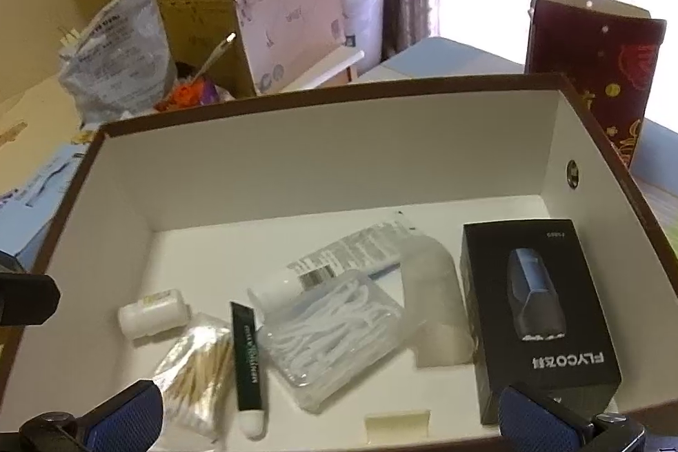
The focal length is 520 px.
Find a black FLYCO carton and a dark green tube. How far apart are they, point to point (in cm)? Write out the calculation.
Black FLYCO carton: pixel (540, 317), depth ≈ 28.3 cm
Dark green tube: pixel (247, 358), depth ≈ 31.5 cm
Offset across the image ≈ 17.6 cm
Depth offset = 31.5 − 28.3 = 3.2 cm
Straight-line distance = √(offset across the image² + depth offset²) = √(17.6² + 3.2²) = 17.9 cm
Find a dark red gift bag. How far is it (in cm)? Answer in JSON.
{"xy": [592, 68], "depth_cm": 31.9}
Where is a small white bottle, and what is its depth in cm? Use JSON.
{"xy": [154, 313], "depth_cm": 35.0}
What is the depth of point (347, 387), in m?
0.320
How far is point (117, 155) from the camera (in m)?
0.366
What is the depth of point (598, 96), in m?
0.336
